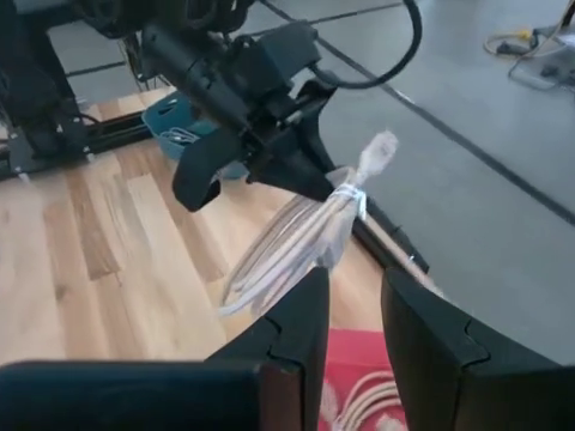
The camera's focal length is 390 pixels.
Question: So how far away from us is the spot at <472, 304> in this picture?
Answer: Around 146.4 cm

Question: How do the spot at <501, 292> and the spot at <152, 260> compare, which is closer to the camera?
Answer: The spot at <152, 260>

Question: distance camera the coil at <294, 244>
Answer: Around 23.5 cm

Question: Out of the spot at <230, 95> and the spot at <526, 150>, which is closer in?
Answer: The spot at <230, 95>

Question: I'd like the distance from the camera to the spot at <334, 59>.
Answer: Around 297.3 cm

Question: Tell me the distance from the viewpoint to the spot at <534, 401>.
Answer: Around 4.1 cm

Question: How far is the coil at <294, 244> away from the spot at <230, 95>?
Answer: Around 13.9 cm

